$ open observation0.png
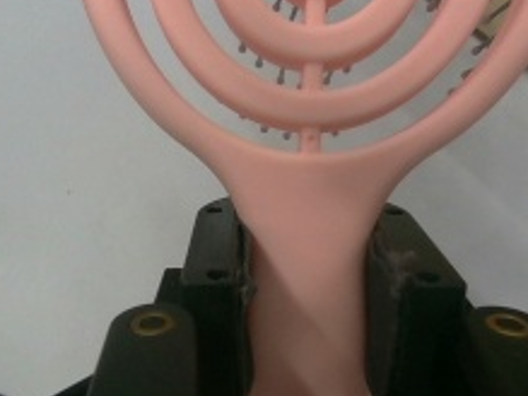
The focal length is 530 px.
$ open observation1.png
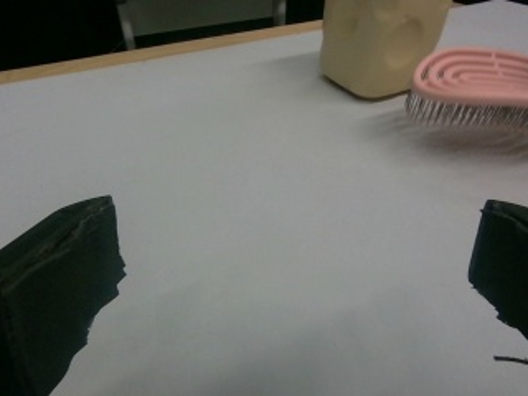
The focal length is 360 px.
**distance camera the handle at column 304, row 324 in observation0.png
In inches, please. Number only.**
2.9

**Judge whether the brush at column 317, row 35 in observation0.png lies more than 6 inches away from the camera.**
No

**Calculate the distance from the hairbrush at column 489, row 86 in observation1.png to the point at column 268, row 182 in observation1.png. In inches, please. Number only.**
6.0

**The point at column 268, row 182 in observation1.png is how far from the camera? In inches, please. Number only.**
9.3

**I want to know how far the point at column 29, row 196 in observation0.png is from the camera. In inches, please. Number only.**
7.4

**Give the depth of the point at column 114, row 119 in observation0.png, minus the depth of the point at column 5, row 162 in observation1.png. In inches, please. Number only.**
-1.9

